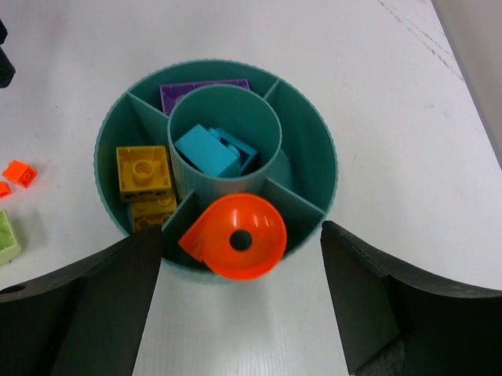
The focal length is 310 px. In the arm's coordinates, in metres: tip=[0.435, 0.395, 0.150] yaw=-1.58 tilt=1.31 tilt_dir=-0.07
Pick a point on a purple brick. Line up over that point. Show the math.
Purple brick: at (171, 93)
Going straight down, the gripper lands at: (235, 241)
Gap right in the picture ≈ -0.045 m
Gap up in the picture ≈ 0.108 m
Picture right, in the arm's axes = (cos(yaw), sin(yaw)) = (cos(-1.58), sin(-1.58)) = (-0.009, -1.000)
Picture up, in the arm's axes = (-sin(yaw), cos(yaw)) = (1.000, -0.009)
Move = gap right × picture right + gap up × picture up = -0.045 × (-0.009, -1.000) + 0.108 × (1.000, -0.009) = (0.108, 0.044) m
New position = tip + move = (0.435, 0.395) + (0.108, 0.044) = (0.543, 0.439) m
Distance to move = √(0.108² + 0.044²) = 0.117 m
Lined up to begin with (within 0.02 m)? 0.117 ≥ 0.02, so no
